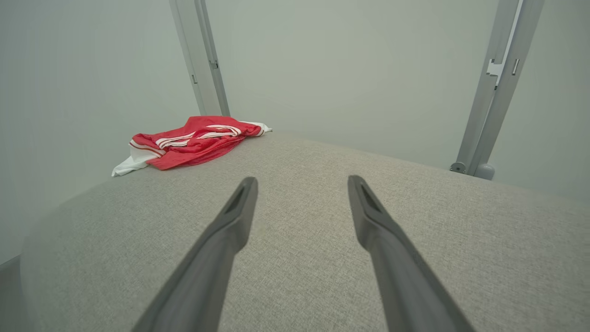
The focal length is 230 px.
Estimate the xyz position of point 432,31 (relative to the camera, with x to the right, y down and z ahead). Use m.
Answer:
(0.334, -0.325, 0.534)

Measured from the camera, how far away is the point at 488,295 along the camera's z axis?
182 millimetres

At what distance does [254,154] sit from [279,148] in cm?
5.5

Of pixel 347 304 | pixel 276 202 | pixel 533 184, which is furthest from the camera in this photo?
pixel 533 184

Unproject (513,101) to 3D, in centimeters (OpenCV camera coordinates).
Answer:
(51.0, -14.9, 50.5)

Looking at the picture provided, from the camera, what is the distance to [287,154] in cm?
44.6

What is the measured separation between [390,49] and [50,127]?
1013mm

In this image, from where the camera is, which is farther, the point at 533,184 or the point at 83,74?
the point at 83,74

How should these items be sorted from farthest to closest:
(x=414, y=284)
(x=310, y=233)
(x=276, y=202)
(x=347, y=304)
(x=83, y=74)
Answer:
(x=83, y=74) > (x=276, y=202) > (x=310, y=233) > (x=347, y=304) > (x=414, y=284)

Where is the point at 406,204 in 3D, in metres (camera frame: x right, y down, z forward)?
(0.144, 0.049, 0.289)

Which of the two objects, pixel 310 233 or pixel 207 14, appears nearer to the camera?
pixel 310 233

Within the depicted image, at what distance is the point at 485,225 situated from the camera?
9.75 inches

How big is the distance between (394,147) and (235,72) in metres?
0.725

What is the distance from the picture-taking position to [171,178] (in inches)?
15.98

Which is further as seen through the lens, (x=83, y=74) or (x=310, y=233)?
(x=83, y=74)

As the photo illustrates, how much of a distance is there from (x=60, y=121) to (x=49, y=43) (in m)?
0.226

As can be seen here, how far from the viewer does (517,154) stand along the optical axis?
541 mm

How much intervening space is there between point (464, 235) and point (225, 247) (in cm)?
26.6

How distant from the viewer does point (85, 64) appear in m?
0.681

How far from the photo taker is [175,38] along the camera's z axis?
2.880 ft

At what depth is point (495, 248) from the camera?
0.721ft

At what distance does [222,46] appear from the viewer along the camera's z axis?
0.966 meters

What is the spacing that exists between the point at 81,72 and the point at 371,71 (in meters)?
0.886
